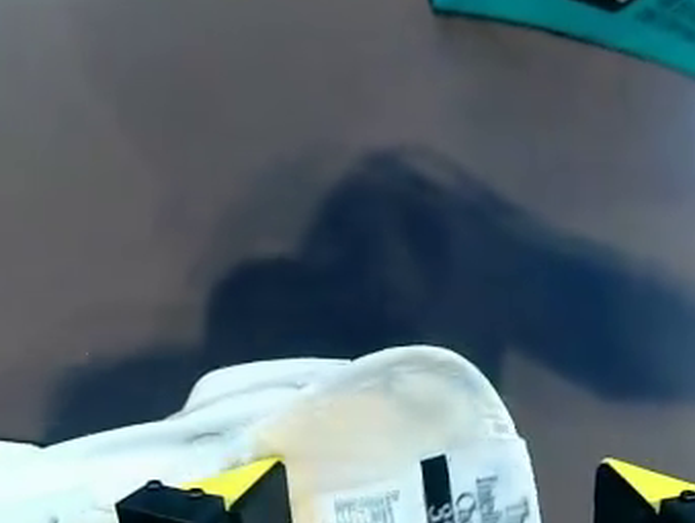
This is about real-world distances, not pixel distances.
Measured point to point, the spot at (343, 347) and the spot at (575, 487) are 0.176 m apart.
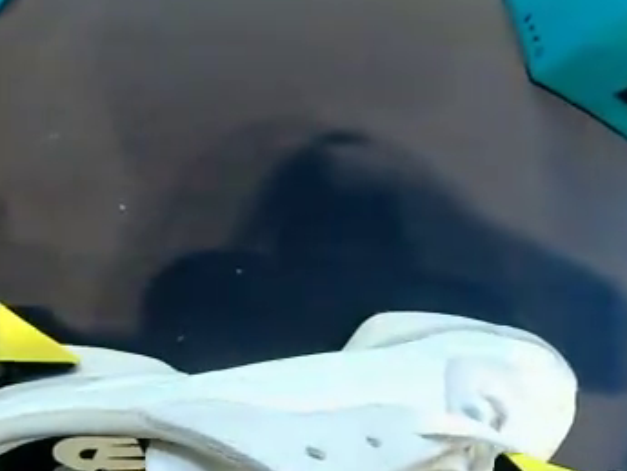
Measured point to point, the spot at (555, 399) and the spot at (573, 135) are 0.255 m apart.
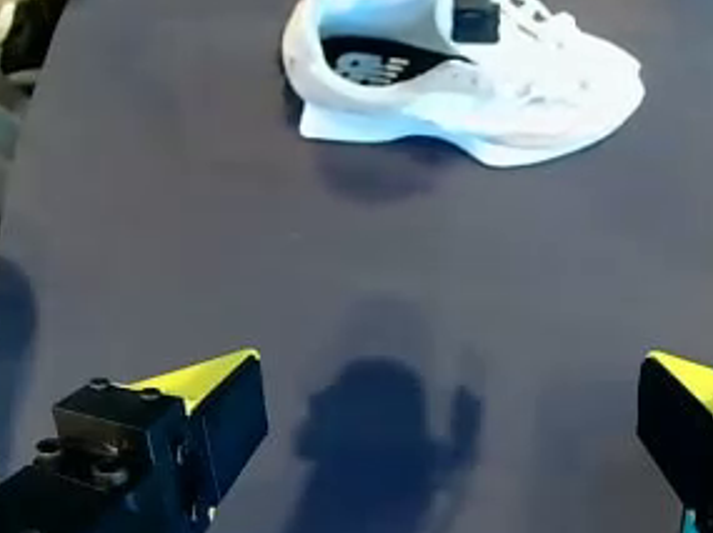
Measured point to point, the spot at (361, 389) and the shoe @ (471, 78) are 0.240 m apart.
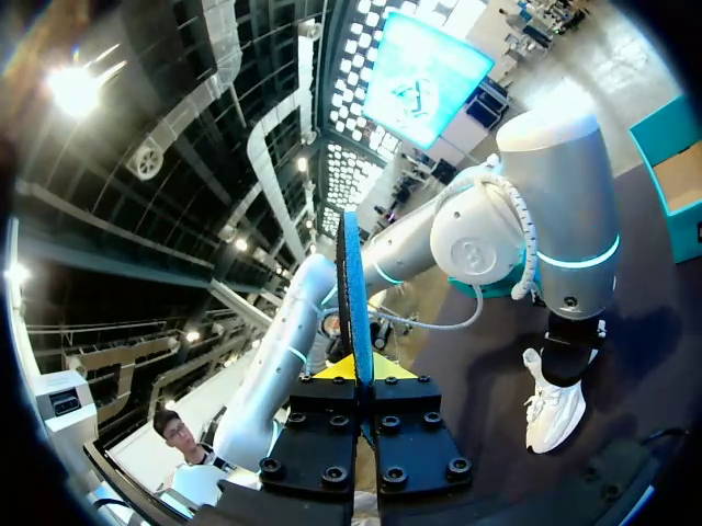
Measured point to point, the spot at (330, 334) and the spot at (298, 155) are 6.138 m apart.
